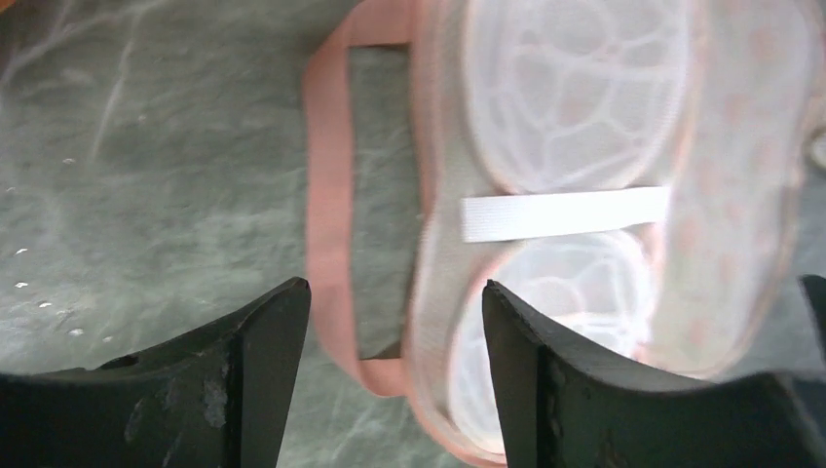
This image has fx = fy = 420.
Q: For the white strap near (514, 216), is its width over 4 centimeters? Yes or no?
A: No
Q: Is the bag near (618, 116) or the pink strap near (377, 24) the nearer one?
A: The pink strap
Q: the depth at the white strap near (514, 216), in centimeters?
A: 21.3 centimeters
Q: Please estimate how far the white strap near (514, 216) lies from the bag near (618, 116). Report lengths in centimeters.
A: 8.9 centimeters
